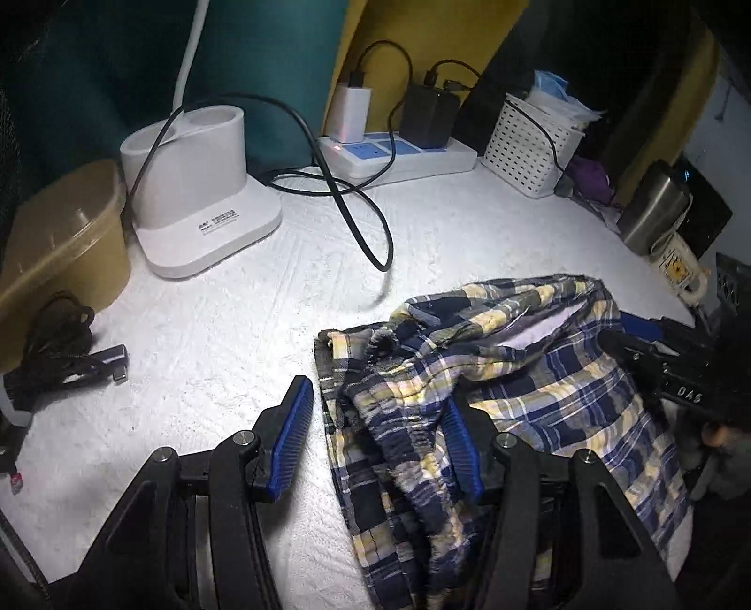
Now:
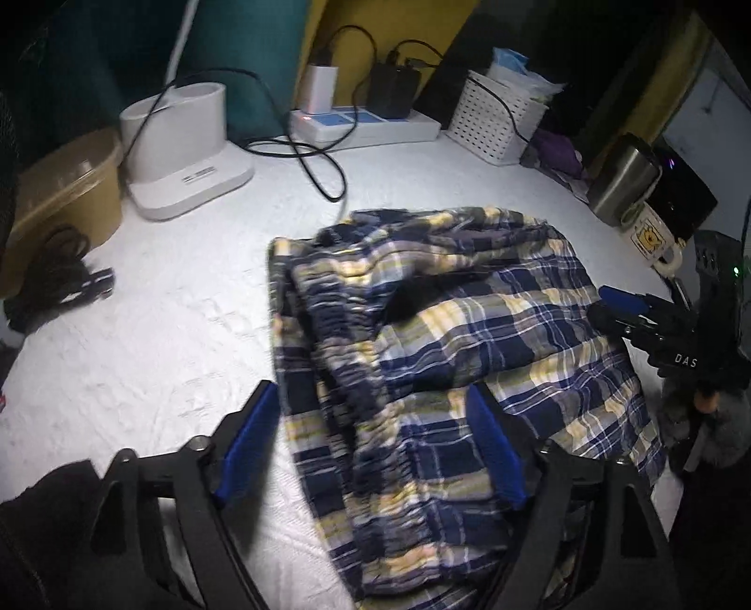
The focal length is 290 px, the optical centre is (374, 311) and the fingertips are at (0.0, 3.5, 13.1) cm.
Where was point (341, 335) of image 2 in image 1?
[409, 459]
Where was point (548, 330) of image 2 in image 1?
[590, 413]
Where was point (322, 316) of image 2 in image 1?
[389, 444]
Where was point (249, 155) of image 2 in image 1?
[274, 193]
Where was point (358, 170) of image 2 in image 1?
[398, 212]
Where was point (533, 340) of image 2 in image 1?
[577, 424]
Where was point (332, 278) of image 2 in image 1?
[392, 403]
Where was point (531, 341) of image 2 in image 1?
[575, 425]
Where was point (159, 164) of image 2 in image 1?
[171, 207]
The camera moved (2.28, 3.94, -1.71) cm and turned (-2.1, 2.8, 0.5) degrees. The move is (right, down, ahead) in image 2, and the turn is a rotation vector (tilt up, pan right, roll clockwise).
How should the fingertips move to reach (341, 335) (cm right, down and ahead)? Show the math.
Match in image 1: (409, 459)
Lens distortion: too large to triangulate
Depth by eye: about 11.2 cm
Right of the camera = (x - centre x) * depth / focal length = (341 - 374) * 11.2 / 290 = -1.3 cm
Down from the camera = (y - centre y) * depth / focal length = (335 - 311) * 11.2 / 290 = 0.9 cm
From the fingertips = (right, down, depth) - fingertips = (-1.3, 0.9, 11.2) - (0.0, 3.5, 13.1) = (-1.3, -2.6, -1.9) cm
Between the fingers? no
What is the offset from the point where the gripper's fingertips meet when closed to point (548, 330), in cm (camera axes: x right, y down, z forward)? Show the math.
Match in image 1: (590, 413)
Lens distortion: too large to triangulate
Depth by eye: about 14.8 cm
Right of the camera: about 10.3 cm
Down from the camera: about 1.1 cm
From the fingertips = (right, down, depth) - fingertips = (10.3, 1.1, 14.8) - (0.0, 3.5, 13.1) = (10.3, -2.4, 1.7) cm
Between the fingers? no
